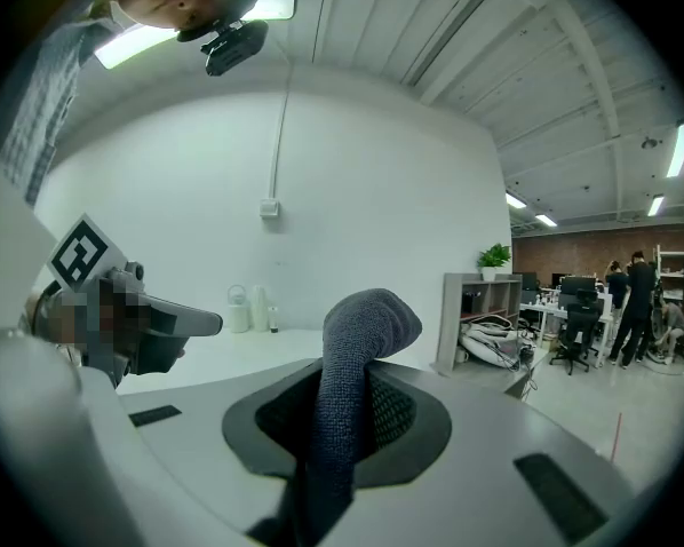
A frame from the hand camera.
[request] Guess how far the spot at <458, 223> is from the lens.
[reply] 41.2in
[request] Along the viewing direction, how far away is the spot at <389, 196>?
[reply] 36.4in
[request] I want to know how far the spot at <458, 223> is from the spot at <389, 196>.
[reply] 22.0in
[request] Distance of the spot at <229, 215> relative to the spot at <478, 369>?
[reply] 66.5in
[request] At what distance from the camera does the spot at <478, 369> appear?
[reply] 33.2in
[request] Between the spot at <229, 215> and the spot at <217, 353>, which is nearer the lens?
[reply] The spot at <217, 353>
